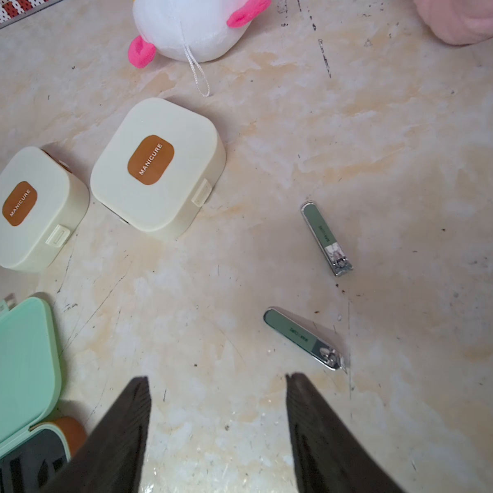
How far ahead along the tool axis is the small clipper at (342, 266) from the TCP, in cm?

About 11 centimeters along the axis.

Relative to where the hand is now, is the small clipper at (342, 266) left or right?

Right.

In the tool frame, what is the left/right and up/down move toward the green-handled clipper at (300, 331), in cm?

It's 6 centimeters to the right and 5 centimeters down.

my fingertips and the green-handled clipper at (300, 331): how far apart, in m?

It's 0.12 meters.

